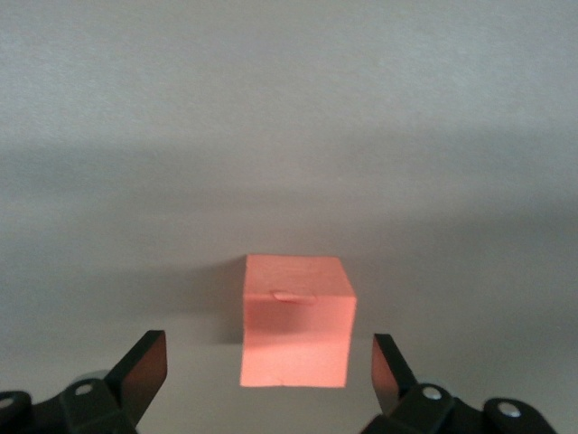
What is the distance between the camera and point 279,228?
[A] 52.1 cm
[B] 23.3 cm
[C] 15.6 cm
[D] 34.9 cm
B
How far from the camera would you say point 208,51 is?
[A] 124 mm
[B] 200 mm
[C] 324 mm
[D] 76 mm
B
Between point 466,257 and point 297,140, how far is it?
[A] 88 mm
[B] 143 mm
B
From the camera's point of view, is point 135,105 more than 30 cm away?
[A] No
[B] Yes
A
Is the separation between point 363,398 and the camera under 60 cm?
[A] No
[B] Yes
B
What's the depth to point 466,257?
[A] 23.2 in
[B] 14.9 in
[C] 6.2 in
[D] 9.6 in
D
